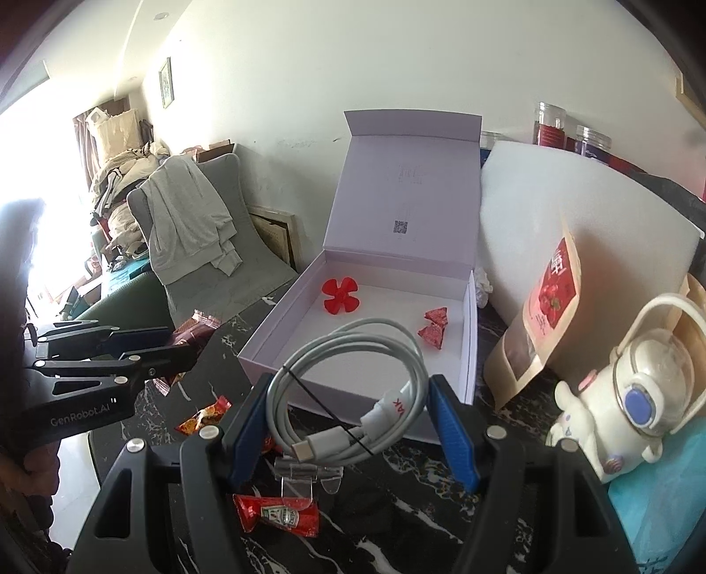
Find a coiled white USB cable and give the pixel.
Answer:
[348,383]

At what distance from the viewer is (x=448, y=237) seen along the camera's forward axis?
0.35 meters

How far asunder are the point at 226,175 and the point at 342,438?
1.03 metres

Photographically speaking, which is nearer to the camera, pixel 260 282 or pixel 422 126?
pixel 422 126

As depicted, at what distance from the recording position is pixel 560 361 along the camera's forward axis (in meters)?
0.25

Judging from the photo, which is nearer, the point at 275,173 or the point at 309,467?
the point at 309,467

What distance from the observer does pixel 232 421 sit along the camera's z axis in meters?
0.08

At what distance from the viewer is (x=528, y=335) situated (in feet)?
0.67

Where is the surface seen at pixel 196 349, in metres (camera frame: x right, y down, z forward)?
(-0.103, 0.029, 0.158)

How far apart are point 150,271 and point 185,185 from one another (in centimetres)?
35.0

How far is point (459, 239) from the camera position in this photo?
34.6 cm

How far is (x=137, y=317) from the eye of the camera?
78.1 cm

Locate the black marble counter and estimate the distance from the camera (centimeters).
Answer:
(419, 529), 16.3 centimeters

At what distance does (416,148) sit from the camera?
0.38m

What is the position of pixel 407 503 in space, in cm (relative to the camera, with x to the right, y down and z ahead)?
(4.8, 17.0, 18.4)

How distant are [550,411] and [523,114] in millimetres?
483

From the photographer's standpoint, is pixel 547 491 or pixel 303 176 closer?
pixel 547 491

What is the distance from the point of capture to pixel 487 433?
0.07 metres

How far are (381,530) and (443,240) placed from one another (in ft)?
1.14
